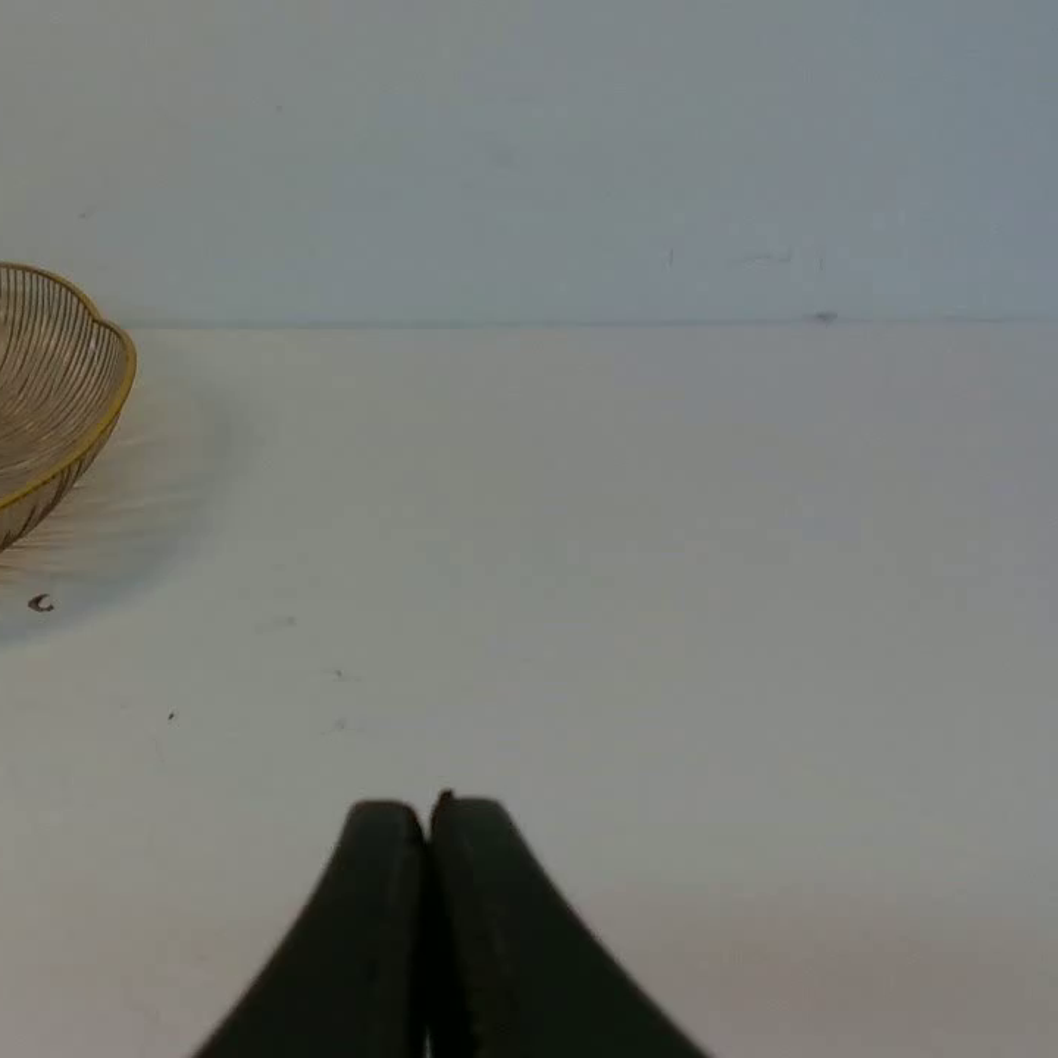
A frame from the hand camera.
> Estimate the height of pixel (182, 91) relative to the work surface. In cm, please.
Its height is 10.1 cm.
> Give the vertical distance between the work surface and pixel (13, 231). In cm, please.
Its height is 4.5 cm.
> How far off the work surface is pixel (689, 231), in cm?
It's 3.9 cm up.
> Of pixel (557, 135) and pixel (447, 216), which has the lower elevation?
Pixel (447, 216) is lower.
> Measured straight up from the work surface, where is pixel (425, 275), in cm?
It's 2.2 cm up.
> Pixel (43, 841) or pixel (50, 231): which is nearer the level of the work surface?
It's pixel (43, 841).
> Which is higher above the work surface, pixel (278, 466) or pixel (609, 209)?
Pixel (609, 209) is higher.
